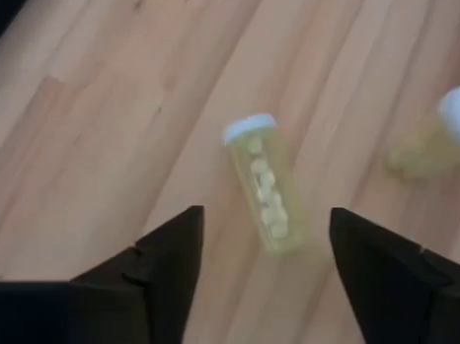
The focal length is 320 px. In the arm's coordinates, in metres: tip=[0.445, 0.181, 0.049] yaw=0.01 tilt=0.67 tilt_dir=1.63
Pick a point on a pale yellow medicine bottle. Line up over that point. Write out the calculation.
Pale yellow medicine bottle: pixel (268, 190)
Spot straight below the gripper: (269, 240)
Offset right in the image: about 0.000 m
Offset up in the image: about 0.024 m
Image right, in the arm's axes = (cos(yaw), sin(yaw)) = (cos(0.01), sin(0.01)) = (1.000, 0.010)
Image up, in the arm's axes = (-sin(yaw), cos(yaw)) = (-0.010, 1.000)
Move = offset right * image right + offset up * image up = 0.000 * (1.000, 0.010) + 0.024 * (-0.010, 1.000) = (0.000, 0.024) m
Target = tip + move = (0.445, 0.181) + (0.000, 0.024) = (0.445, 0.205) m
Length of the move = sqrt(0.000^2 + 0.024^2) = 0.024 m
Already lined up (within 0.02 m)? 0.024 >= 0.02, so no
